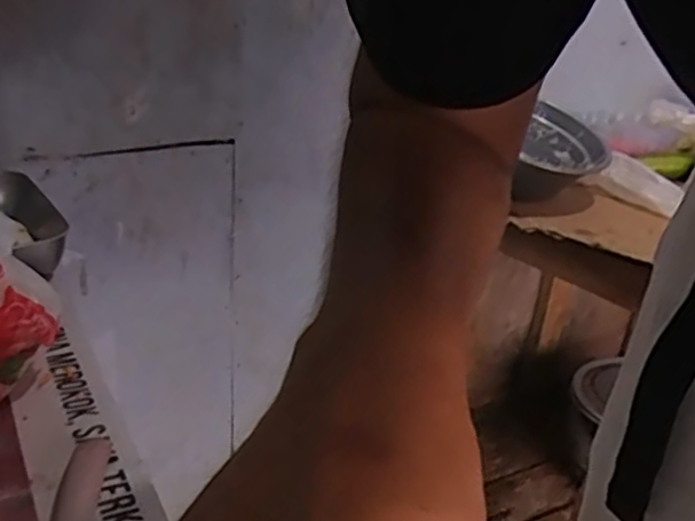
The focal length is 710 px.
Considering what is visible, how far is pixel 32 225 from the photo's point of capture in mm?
672

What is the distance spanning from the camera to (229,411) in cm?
113.7

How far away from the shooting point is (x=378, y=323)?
22.0cm

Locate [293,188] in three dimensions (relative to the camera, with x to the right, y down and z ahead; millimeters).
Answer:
(-83, -105, 1048)

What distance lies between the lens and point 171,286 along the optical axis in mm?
985

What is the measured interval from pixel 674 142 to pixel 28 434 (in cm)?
116.3

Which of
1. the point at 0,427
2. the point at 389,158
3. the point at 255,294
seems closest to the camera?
the point at 389,158

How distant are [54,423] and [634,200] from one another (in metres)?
0.87

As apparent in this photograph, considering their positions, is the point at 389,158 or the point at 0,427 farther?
the point at 0,427

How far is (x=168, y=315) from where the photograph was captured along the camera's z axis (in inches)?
39.39

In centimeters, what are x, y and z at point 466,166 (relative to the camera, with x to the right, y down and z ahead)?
(5.3, -4.3, 34.7)

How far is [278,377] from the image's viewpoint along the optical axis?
1146mm

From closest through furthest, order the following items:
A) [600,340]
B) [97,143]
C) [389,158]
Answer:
[389,158], [97,143], [600,340]

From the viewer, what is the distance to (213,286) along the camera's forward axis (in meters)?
1.03

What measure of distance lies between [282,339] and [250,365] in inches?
2.64

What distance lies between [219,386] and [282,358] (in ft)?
0.37

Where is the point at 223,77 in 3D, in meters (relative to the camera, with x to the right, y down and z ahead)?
(-0.161, -0.232, 0.906)

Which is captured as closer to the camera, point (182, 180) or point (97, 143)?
point (97, 143)

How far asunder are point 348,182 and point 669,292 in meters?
0.27

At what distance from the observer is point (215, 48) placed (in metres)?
0.88

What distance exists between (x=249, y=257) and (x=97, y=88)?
13.18 inches

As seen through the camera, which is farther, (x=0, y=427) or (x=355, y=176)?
(x=0, y=427)

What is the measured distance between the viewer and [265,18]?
90.4 cm
